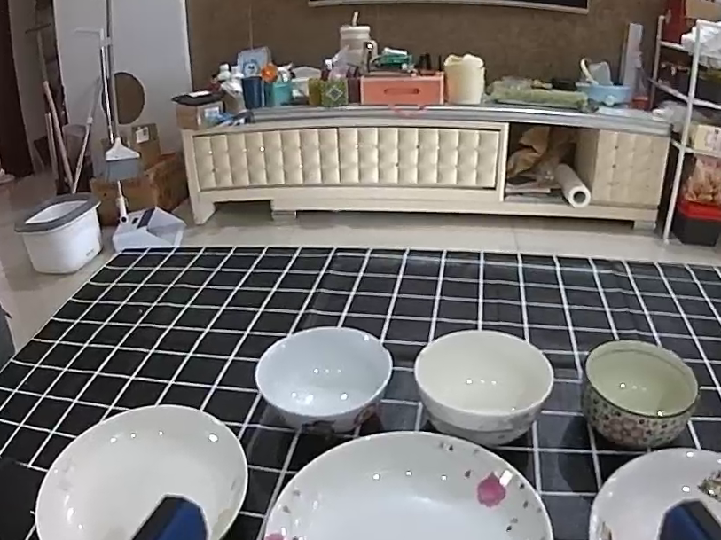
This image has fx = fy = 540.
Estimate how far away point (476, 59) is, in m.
1.612
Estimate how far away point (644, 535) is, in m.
0.363
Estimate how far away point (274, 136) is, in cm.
173.1
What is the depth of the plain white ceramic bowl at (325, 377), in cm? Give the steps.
Physical size ≈ 11.3 cm
Edge pixels: (255, 368), (385, 386)
Size in the image = √((385 − 255)² + (386 − 368)²) = 131 px
Distance from the camera = focal length × physical size ÷ size in the image = 540 × 11.3 ÷ 131 = 46.6 cm
